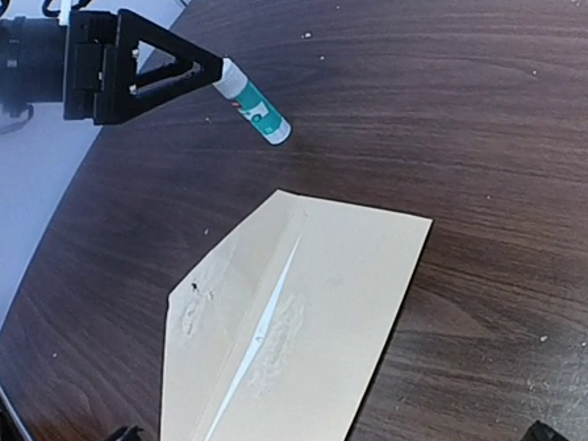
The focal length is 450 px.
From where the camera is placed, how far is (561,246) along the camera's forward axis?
21.9cm

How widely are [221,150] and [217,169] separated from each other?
0.023 meters

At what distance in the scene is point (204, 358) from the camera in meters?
0.315

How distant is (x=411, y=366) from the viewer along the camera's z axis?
0.778ft

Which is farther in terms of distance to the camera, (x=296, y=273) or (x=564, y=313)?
(x=296, y=273)

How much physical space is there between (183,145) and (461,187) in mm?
316

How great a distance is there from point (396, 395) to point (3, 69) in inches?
11.90

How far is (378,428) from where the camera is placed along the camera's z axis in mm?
229

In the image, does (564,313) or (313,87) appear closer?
(564,313)

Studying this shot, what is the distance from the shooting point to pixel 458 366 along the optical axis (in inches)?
8.73

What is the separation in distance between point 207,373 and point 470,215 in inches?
8.34

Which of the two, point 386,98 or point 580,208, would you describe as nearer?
point 580,208

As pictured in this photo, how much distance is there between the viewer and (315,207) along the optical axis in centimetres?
33.0

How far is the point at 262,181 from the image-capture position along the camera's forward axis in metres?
0.378

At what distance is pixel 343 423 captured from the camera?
0.240 m

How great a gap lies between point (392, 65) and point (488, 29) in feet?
0.292

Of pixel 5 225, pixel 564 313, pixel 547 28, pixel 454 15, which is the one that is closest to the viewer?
pixel 564 313

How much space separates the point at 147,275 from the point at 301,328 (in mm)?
189

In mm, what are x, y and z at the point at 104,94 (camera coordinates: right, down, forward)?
(-110, -73, 236)

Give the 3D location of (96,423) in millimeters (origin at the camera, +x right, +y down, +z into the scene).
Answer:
(-184, 184, 355)

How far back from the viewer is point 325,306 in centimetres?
28.5

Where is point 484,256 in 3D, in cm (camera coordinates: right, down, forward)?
(11.1, 2.1, 24.3)

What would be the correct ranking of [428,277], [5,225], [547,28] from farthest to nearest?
[5,225] > [547,28] > [428,277]
